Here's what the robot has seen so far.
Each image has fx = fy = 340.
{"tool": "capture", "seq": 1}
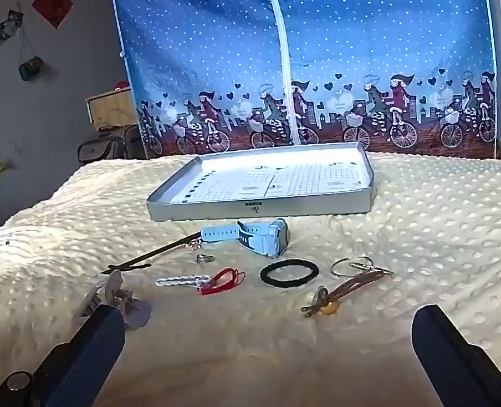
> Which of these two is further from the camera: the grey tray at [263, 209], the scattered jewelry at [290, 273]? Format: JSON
{"estimate": "grey tray"}
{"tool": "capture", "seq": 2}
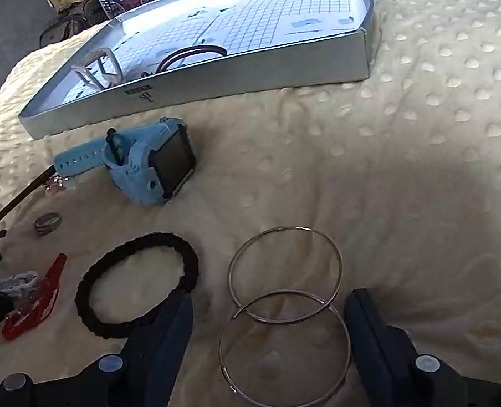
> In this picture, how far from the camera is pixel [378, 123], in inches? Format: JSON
{"estimate_in": 7.0}
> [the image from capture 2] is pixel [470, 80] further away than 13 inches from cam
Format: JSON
{"estimate": false}
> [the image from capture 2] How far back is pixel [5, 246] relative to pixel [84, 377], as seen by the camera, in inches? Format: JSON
{"estimate_in": 5.2}
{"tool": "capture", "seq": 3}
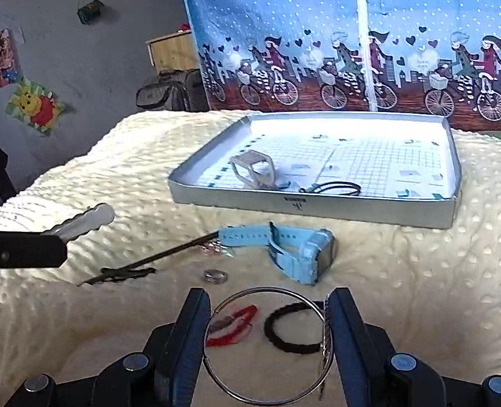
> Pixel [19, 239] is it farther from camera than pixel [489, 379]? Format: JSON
{"estimate": true}
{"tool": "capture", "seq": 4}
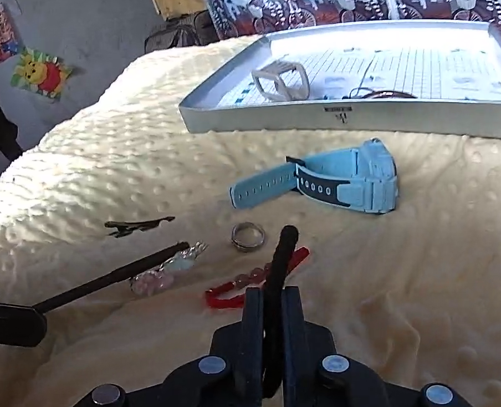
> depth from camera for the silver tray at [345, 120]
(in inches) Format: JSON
{"estimate_in": 10.7}
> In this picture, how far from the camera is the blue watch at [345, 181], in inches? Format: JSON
{"estimate_in": 8.2}
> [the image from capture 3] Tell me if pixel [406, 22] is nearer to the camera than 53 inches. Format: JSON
{"estimate": true}
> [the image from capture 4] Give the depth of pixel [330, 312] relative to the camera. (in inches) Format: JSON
{"estimate_in": 5.7}
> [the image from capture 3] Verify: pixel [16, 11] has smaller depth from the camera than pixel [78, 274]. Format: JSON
{"estimate": false}
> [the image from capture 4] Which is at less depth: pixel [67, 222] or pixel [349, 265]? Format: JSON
{"estimate": "pixel [349, 265]"}
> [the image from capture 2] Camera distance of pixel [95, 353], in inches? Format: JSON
{"estimate_in": 4.7}
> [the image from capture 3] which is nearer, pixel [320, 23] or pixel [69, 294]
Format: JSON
{"estimate": "pixel [69, 294]"}
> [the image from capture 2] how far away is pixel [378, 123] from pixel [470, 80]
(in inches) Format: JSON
{"estimate_in": 2.6}
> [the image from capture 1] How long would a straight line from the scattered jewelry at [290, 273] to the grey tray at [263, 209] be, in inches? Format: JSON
{"estimate_in": 6.1}
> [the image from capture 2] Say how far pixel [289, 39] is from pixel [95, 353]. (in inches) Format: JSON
{"estimate_in": 10.4}
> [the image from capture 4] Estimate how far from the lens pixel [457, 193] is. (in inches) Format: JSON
{"estimate_in": 7.7}
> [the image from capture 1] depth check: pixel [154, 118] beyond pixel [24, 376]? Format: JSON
{"estimate": true}
